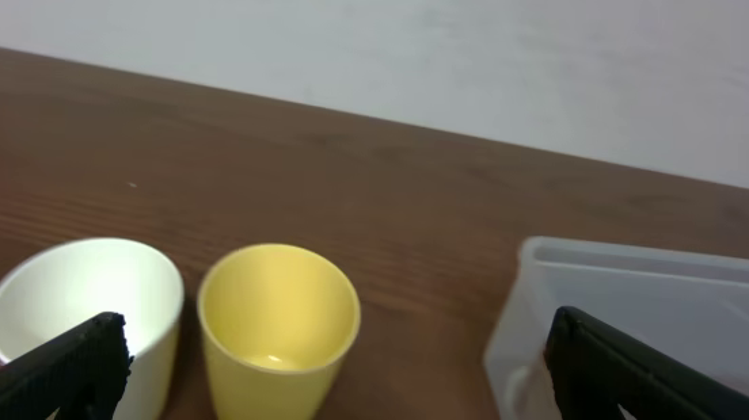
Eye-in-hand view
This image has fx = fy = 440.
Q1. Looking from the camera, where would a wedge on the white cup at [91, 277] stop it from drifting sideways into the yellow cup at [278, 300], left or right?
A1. right

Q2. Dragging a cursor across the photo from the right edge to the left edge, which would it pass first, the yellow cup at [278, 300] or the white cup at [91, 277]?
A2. the yellow cup

